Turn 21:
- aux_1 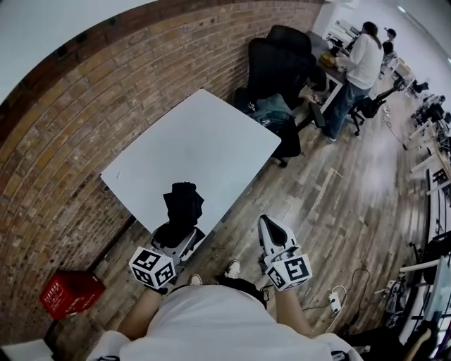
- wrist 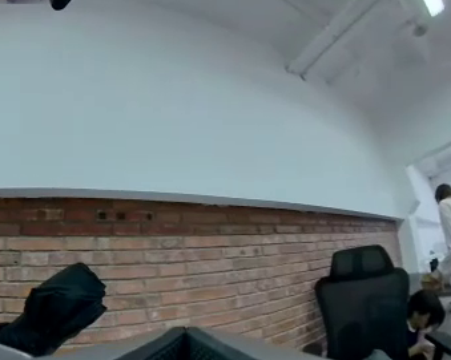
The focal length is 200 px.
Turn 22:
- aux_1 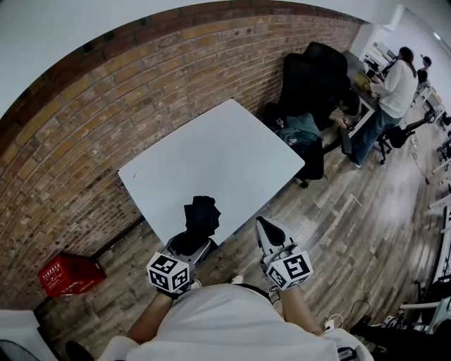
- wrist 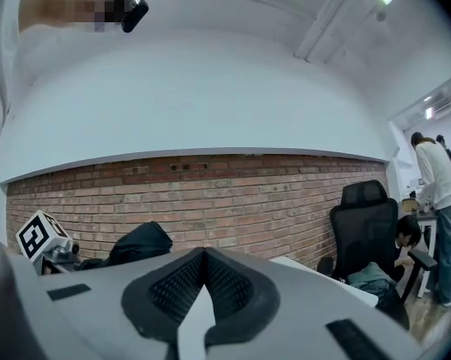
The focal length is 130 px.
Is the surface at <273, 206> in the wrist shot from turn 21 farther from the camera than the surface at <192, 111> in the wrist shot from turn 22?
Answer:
yes
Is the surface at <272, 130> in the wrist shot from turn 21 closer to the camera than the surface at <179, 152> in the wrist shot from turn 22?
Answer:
no
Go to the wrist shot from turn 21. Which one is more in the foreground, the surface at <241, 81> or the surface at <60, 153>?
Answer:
surface at <60, 153>
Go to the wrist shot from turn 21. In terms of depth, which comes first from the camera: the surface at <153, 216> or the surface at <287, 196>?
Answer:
surface at <153, 216>
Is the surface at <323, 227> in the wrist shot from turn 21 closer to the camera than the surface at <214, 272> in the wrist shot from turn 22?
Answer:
no
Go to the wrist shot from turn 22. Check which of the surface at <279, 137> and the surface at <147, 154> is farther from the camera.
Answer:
surface at <279, 137>
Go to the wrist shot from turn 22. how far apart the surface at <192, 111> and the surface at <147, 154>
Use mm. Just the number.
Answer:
355
